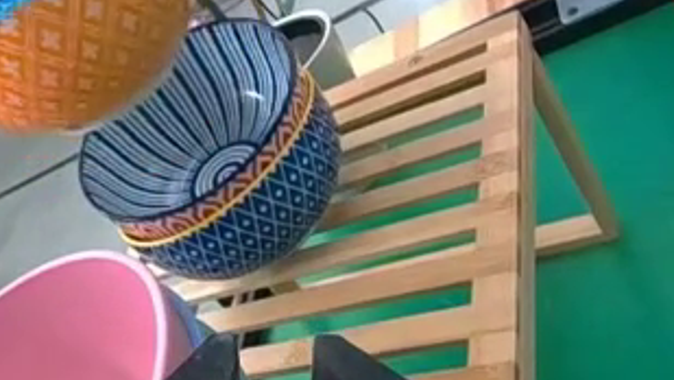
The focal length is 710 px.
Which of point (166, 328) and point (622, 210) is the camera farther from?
point (622, 210)
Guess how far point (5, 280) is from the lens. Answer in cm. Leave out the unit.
311.3
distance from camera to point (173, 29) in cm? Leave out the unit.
26.5
